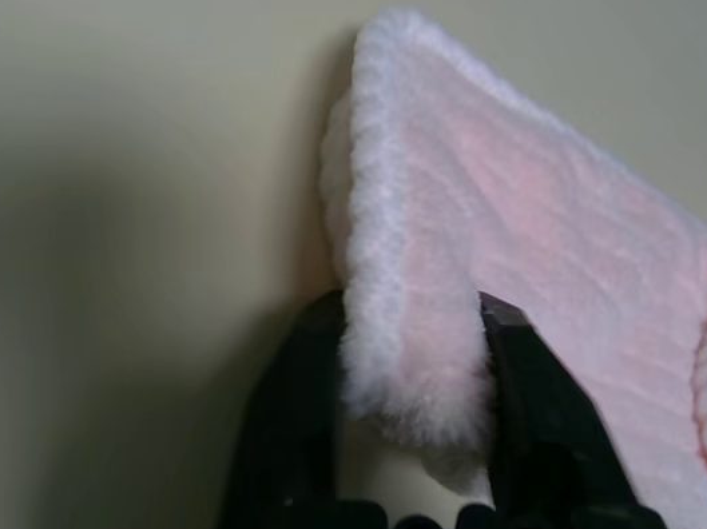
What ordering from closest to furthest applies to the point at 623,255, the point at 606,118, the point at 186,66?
the point at 186,66 < the point at 623,255 < the point at 606,118

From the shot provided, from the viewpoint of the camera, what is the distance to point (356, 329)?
0.090 m

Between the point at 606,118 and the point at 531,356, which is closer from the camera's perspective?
the point at 531,356

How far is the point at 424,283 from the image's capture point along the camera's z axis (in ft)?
0.320

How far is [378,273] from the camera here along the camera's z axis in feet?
0.307

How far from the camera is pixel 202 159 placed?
4.81 inches

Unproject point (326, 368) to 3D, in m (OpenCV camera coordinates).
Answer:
(-0.004, 0.017, 0.085)

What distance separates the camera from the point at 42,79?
10.7 cm

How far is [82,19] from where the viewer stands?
4.48 inches

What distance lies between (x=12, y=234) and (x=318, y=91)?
8.3 cm

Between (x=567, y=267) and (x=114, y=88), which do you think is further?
(x=567, y=267)

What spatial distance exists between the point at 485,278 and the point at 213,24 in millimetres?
93

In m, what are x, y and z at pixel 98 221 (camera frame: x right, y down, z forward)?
(-0.052, -0.009, 0.107)

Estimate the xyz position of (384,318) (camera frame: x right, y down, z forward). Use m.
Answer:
(0.005, 0.009, 0.091)

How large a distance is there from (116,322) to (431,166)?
0.239 feet

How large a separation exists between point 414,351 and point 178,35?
0.094 metres

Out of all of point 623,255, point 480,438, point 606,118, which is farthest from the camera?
point 606,118

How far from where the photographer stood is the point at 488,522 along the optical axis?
2.43 inches

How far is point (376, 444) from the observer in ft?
0.427

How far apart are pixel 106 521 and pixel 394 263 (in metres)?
0.071

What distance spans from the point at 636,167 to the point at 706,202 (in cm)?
6.5

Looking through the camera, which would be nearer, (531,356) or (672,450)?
(531,356)

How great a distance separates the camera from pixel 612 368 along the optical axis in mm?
152
